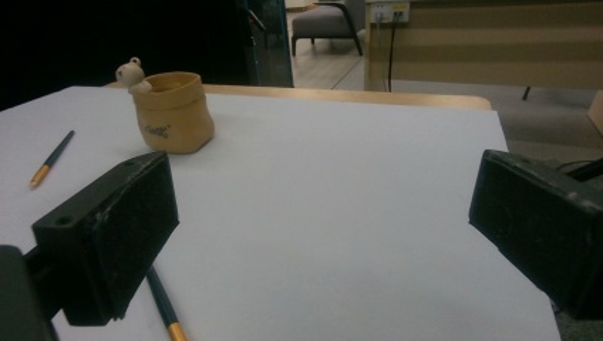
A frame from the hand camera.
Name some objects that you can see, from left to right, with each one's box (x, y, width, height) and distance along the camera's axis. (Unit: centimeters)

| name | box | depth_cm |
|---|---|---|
| dark green pencil | [30, 131, 44, 58] | 34.6 |
| brown pen holder | [132, 72, 83, 81] | 33.5 |
| dark green pencil | [146, 266, 40, 75] | 18.6 |
| gray chair | [292, 0, 73, 57] | 324.8 |

